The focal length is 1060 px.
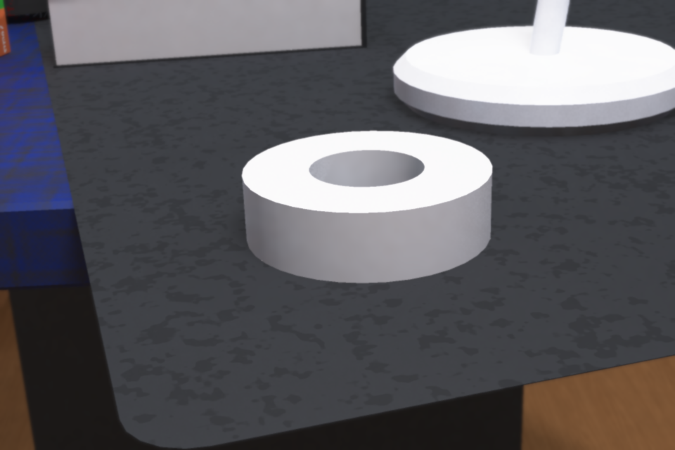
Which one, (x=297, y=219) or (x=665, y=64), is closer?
(x=297, y=219)

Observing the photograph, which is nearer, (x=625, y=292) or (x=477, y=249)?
(x=625, y=292)

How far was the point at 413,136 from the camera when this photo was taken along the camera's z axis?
31.6 cm

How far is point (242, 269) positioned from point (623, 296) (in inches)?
3.79

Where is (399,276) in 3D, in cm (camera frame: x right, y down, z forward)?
(1.6, 1.3, 26.7)

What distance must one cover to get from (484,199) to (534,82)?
11.0 centimetres

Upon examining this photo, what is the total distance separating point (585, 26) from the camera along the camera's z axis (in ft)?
1.797

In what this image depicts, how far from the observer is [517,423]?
1.328 meters

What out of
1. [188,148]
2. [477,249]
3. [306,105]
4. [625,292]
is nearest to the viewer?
[625,292]

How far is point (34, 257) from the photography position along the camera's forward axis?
1.101ft

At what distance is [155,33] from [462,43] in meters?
0.154

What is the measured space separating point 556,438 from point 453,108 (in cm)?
137.1

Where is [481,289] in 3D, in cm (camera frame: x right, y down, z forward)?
(3.5, 1.6, 26.1)

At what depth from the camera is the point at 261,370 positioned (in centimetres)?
22.7

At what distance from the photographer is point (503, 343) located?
0.235 meters

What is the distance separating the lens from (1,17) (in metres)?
0.525

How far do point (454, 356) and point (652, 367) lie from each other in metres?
1.725

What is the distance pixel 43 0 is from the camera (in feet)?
1.985

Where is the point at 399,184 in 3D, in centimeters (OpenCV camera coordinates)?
(1.6, -1.1, 27.7)

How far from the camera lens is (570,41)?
1.421ft

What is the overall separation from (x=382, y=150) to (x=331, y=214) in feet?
0.164

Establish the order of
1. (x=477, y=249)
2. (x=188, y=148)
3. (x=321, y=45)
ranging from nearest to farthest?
(x=477, y=249), (x=188, y=148), (x=321, y=45)
